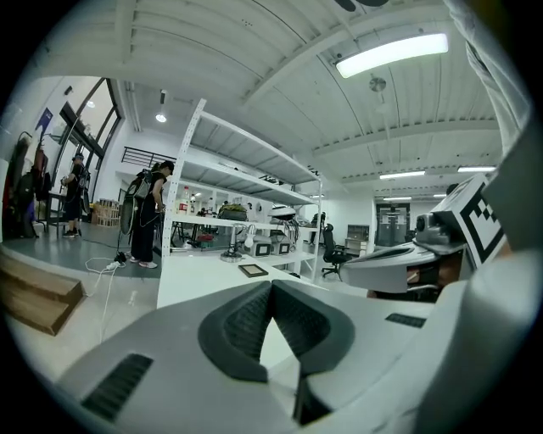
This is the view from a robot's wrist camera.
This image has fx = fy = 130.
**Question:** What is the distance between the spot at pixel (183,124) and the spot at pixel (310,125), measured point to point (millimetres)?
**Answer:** Around 4620 mm, point to point.

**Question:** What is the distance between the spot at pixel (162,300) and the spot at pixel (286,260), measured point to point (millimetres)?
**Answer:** Around 1300 mm, point to point.

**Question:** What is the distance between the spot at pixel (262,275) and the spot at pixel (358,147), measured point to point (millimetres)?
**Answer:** Around 3219 mm, point to point.

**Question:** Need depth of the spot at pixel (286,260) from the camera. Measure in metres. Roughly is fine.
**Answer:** 1.43 m from the camera.

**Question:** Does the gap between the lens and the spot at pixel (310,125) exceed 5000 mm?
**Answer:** No

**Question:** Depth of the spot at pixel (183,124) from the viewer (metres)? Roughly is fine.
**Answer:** Approximately 3.62 m.

